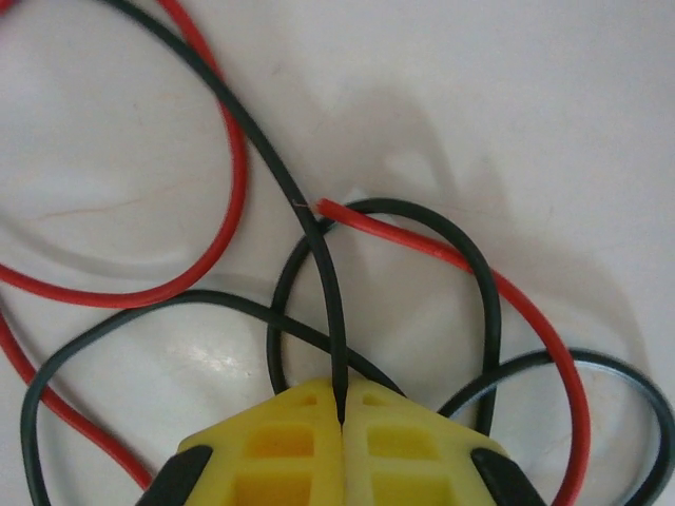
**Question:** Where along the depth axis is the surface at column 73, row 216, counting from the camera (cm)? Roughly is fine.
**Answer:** Roughly 9 cm

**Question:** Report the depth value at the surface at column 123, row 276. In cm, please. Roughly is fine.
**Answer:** Roughly 10 cm

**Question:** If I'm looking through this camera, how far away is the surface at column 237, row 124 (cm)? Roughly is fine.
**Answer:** Roughly 9 cm

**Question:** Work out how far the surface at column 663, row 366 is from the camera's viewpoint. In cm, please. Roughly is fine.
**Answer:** Roughly 9 cm

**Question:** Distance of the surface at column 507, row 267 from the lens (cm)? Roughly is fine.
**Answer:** Roughly 9 cm

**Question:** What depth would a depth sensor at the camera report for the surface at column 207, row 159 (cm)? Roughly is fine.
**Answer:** Roughly 9 cm

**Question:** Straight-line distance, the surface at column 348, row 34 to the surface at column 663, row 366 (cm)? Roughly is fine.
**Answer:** Roughly 9 cm

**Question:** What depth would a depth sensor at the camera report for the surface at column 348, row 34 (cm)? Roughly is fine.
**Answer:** Roughly 8 cm

